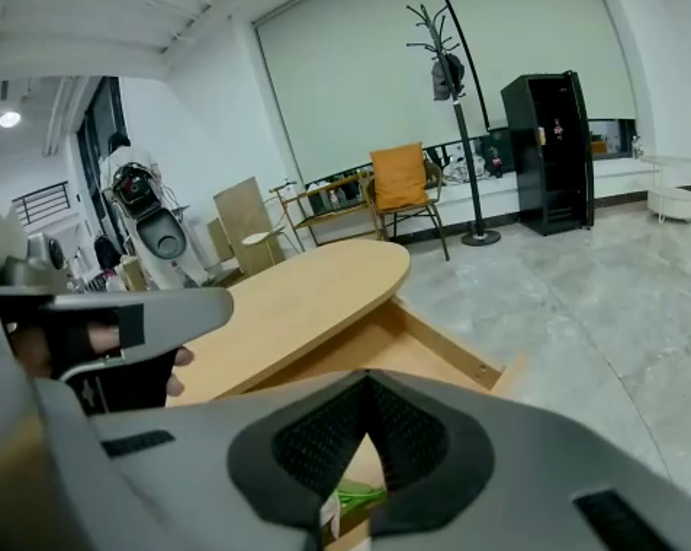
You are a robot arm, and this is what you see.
Q: Is point (427, 373) nearer to the camera than point (407, 337), or the other way round?
a) point (427, 373)
b) point (407, 337)
A: a) point (427, 373)
Q: Is the open drawer located at (407, 340) nearer to the camera than point (199, 144), or the other way round?
a) the open drawer located at (407, 340)
b) point (199, 144)
A: a) the open drawer located at (407, 340)
Q: Is point (497, 226) nearer to the camera than point (424, 341), or the other way round?
a) point (497, 226)
b) point (424, 341)
A: b) point (424, 341)
Q: Is point (456, 190) nearer to the camera than point (500, 293), or the other way round?
a) point (456, 190)
b) point (500, 293)
A: b) point (500, 293)
